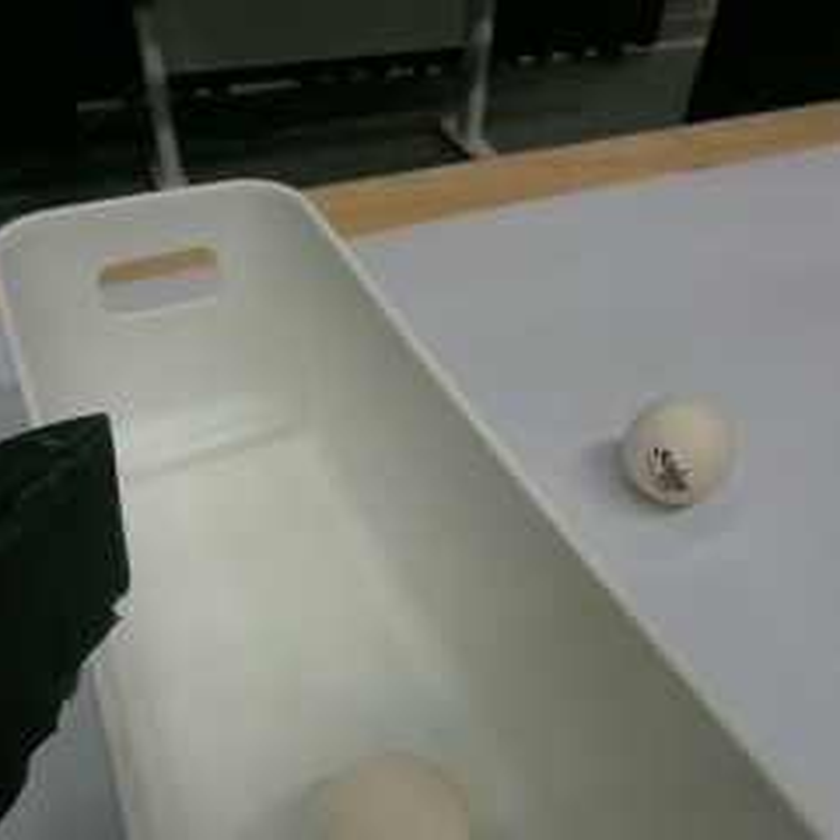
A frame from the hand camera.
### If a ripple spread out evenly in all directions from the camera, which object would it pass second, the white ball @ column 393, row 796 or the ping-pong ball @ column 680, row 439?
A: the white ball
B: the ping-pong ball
B: the ping-pong ball

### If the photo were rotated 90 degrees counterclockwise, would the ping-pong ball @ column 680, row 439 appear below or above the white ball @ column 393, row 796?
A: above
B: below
A: above

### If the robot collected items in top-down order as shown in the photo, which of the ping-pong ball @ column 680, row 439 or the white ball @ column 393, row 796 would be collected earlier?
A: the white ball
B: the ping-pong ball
B: the ping-pong ball

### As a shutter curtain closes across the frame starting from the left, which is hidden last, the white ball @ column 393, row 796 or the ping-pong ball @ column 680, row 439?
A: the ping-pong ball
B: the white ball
A: the ping-pong ball

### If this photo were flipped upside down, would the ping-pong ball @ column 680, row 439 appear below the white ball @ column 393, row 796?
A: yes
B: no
A: yes

